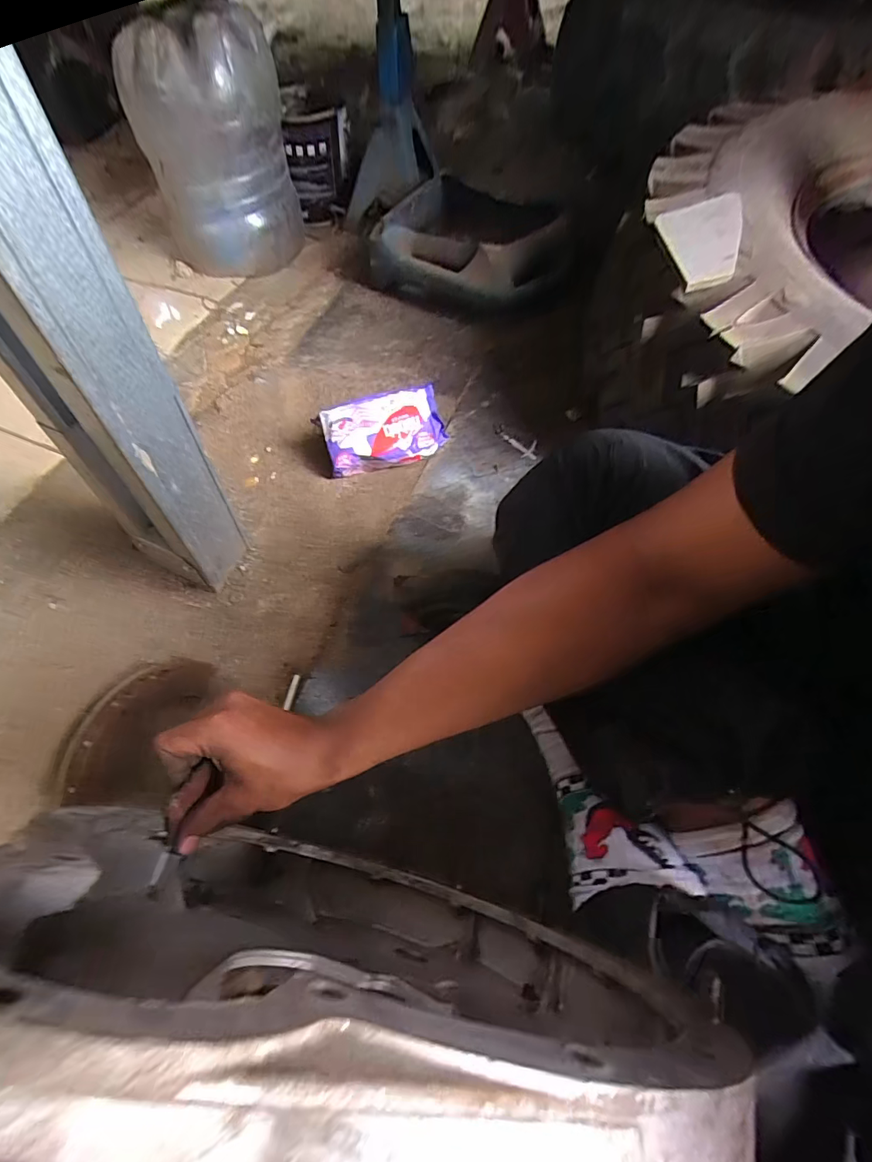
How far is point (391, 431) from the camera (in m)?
0.599
